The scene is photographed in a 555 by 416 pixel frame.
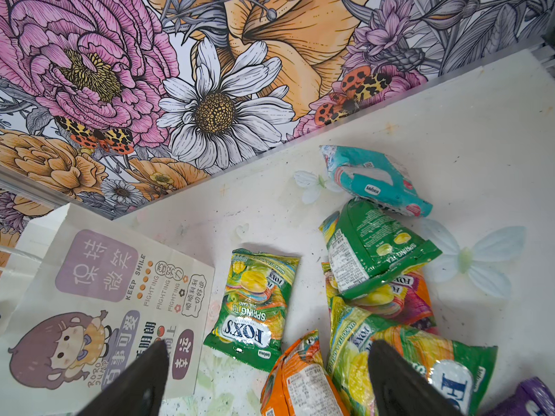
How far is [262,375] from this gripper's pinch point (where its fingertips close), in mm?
316

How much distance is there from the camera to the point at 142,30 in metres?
0.377

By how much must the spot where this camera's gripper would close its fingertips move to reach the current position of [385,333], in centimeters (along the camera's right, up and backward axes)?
(12.4, -7.4, -16.5)

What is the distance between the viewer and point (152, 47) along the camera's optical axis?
396 millimetres

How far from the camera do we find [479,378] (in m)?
0.216

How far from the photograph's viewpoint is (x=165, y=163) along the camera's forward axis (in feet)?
2.044

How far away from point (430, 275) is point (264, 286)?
0.232 meters

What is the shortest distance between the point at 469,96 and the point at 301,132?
0.296 meters

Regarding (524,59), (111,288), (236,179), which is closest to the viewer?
(111,288)

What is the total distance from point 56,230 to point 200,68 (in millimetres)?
328

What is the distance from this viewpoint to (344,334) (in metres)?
0.275

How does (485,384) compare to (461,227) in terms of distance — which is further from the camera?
(461,227)

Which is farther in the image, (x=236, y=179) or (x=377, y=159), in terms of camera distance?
(x=236, y=179)

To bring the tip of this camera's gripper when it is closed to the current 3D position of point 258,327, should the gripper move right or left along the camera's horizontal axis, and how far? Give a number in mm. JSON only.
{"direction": "left", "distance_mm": 26}

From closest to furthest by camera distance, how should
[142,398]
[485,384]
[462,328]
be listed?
1. [142,398]
2. [485,384]
3. [462,328]

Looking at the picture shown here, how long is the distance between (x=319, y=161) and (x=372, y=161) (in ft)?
0.416

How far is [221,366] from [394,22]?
0.587m

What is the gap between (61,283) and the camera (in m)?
0.244

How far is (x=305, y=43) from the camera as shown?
0.399m

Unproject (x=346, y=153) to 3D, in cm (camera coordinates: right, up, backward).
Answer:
(10.6, 7.9, -37.4)

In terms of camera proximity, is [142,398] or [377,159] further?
[377,159]

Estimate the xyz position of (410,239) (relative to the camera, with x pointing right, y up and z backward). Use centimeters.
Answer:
(14.7, -3.3, -26.4)

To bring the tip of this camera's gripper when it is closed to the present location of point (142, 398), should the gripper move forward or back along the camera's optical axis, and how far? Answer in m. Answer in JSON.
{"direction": "back", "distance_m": 0.021}

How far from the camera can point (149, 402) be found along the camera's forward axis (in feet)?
0.245

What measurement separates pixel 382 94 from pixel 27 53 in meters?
0.644

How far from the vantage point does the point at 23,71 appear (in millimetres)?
421

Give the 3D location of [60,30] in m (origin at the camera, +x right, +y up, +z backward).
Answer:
(-0.347, 0.266, -0.374)
